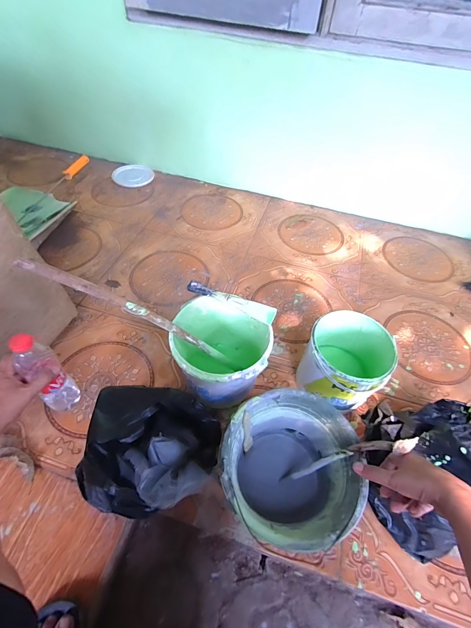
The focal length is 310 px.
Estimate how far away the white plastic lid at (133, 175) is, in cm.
138.5
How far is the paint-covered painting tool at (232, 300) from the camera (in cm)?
68.8
